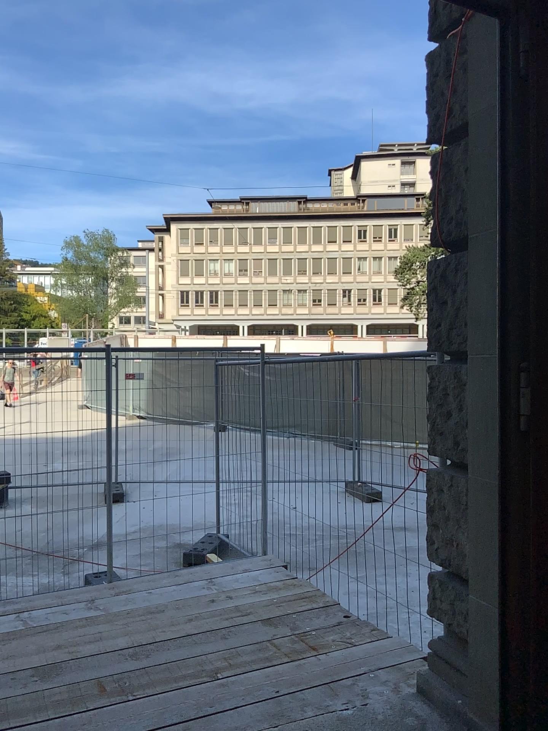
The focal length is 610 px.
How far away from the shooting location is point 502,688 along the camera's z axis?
2.15m

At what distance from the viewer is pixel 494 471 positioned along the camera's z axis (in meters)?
2.12

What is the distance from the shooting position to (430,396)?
9.57ft

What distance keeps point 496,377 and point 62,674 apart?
8.69 feet

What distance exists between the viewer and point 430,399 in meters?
2.92

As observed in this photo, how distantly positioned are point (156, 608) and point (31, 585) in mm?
1084

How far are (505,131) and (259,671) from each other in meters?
2.80

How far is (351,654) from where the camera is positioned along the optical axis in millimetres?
3316

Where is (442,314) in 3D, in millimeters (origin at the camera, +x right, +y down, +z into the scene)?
(786, -201, 2816)

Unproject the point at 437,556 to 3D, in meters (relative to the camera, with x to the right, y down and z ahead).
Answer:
(0.78, 0.95, 2.90)

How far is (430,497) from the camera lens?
9.71 feet

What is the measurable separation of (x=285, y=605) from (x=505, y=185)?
3.02 metres

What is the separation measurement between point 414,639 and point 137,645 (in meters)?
2.03

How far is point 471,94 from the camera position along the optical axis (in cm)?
253

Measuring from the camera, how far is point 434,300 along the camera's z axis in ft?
9.45

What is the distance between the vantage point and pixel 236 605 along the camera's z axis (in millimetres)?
4004

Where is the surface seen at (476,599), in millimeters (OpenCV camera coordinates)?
(808, 960, 2410)
